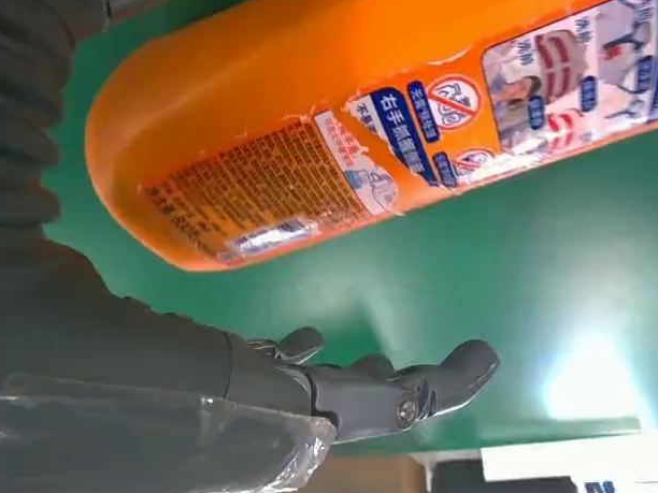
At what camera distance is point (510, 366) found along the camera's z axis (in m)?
0.45

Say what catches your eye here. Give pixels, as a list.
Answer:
- bottle [404,109]

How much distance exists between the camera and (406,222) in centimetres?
28.4

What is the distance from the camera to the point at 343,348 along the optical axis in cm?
42.1

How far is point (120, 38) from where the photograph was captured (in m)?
0.21

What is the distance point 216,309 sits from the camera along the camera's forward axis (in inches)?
14.83

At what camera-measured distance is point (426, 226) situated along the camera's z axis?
0.28m
